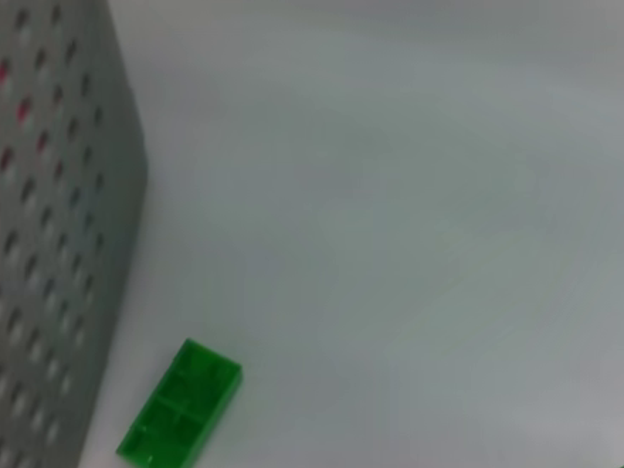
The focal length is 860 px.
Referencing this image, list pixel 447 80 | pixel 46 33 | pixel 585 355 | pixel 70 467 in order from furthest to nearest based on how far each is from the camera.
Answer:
pixel 447 80 → pixel 585 355 → pixel 70 467 → pixel 46 33

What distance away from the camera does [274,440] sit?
0.694ft

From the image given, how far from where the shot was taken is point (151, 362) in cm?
22.1

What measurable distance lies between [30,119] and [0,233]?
0.068ft

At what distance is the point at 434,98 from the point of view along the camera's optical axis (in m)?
0.255

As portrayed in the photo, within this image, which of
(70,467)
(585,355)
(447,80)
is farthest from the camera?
(447,80)

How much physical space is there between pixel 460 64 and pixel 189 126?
3.27 inches

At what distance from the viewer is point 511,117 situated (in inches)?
9.92

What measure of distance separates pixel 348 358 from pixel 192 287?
0.046 meters

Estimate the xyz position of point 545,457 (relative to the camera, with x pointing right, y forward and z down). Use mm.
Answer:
(57, 208, 54)

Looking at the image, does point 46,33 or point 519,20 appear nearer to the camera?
point 46,33

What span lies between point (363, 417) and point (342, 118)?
0.292 ft

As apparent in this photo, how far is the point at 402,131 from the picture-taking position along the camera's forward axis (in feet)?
0.822

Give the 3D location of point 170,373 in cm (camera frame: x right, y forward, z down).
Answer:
(-3.4, 20.7, 3.4)

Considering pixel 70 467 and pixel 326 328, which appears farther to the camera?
pixel 326 328

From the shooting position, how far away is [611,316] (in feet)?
0.735

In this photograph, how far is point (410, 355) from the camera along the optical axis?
0.220 metres

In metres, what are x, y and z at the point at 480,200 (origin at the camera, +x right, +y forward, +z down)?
(0.047, 0.240, -0.009)

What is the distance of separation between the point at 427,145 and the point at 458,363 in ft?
0.216

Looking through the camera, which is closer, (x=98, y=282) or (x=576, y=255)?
(x=98, y=282)

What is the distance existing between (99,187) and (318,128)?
0.263 feet

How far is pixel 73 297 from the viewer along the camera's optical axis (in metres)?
0.181

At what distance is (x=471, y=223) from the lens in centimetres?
23.7
